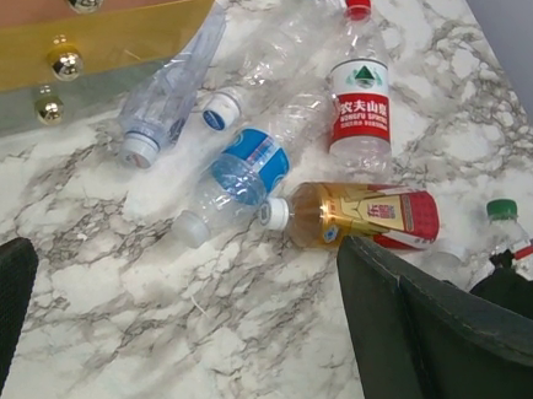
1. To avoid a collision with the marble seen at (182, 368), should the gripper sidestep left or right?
right
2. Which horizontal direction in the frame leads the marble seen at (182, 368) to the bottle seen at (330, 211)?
right
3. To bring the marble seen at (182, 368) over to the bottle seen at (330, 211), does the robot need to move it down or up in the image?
up
